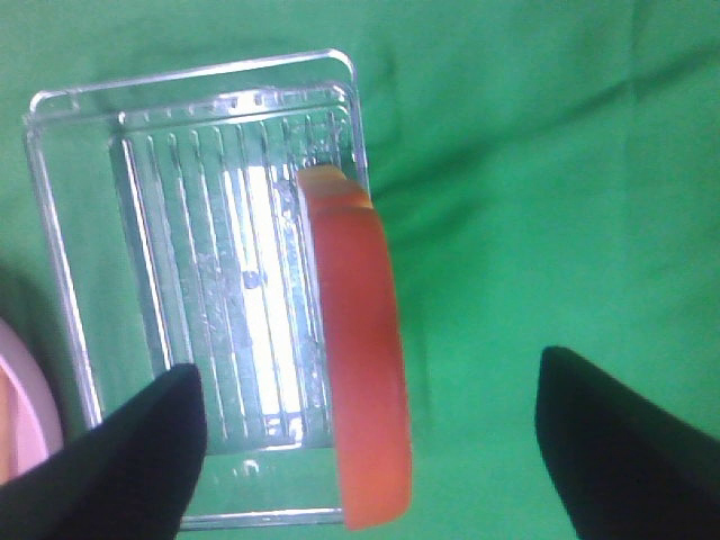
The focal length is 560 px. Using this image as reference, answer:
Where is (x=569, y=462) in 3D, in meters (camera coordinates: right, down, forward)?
(0.038, 0.039, 0.104)

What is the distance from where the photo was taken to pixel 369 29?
0.26 meters

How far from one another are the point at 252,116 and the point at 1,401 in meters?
0.20

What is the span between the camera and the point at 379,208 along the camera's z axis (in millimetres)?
271

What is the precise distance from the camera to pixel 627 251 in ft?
0.87

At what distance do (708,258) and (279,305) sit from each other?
0.20m

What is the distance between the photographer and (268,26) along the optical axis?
0.848 feet

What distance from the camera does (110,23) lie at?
26.4 centimetres

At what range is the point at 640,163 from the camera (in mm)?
257

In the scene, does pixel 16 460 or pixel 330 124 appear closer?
pixel 330 124

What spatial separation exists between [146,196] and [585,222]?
8.29 inches

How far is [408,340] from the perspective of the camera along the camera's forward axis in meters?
0.28

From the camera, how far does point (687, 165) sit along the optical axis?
0.839 feet

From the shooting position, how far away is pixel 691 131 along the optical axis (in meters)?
0.25

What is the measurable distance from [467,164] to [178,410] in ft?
0.63

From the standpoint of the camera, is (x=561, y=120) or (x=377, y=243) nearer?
(x=377, y=243)

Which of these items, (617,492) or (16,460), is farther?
(16,460)

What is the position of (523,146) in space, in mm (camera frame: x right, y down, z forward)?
(75, -48, 260)

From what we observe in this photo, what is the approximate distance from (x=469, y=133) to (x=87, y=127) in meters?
0.18

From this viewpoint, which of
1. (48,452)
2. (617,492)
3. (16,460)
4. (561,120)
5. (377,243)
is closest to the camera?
(617,492)

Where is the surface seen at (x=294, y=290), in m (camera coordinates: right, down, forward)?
(-0.033, 0.020, 0.281)

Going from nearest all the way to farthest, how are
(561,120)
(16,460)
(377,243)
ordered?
(377,243) → (561,120) → (16,460)

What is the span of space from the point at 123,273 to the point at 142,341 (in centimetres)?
3.6
